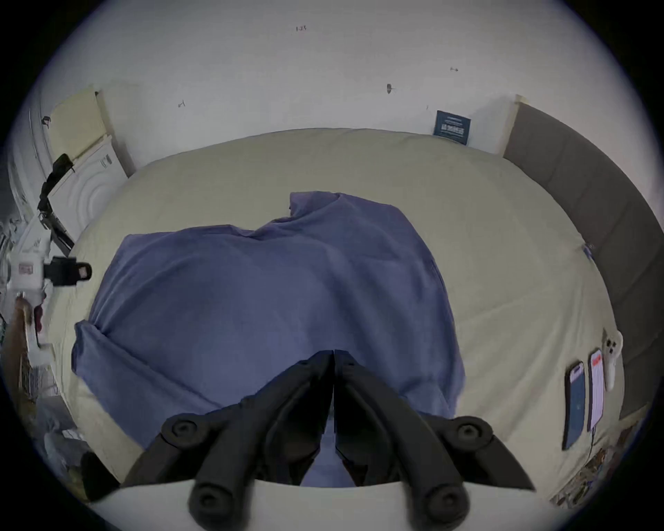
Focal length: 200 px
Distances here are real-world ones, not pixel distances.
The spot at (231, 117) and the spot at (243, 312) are 36.7 inches apart.
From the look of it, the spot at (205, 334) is 6.9 inches from the camera.
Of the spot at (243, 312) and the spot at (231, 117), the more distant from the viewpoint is the spot at (231, 117).
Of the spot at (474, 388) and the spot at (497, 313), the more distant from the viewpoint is the spot at (497, 313).
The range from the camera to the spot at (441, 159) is 17.8 inches.
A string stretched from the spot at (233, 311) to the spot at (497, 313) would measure 12.4 inches.
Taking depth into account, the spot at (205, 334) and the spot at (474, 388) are 11.5 inches apart.
